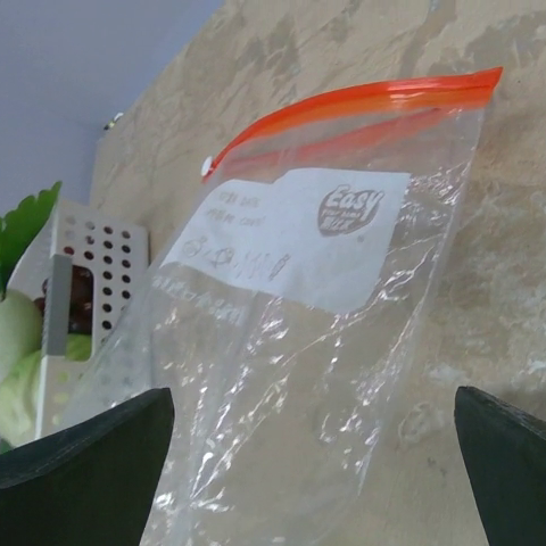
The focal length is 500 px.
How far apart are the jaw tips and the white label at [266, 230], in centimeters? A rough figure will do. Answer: That's about 10 centimeters.
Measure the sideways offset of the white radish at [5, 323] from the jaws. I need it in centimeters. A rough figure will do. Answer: My estimate is 24 centimeters to the left.
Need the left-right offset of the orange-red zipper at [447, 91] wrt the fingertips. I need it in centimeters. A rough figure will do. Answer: Something like 5 centimeters to the right.
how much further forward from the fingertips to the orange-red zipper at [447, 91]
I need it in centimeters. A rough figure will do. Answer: 7 centimeters from the fingertips.
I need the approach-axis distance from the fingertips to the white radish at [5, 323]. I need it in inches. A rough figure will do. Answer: Roughly 7 inches.
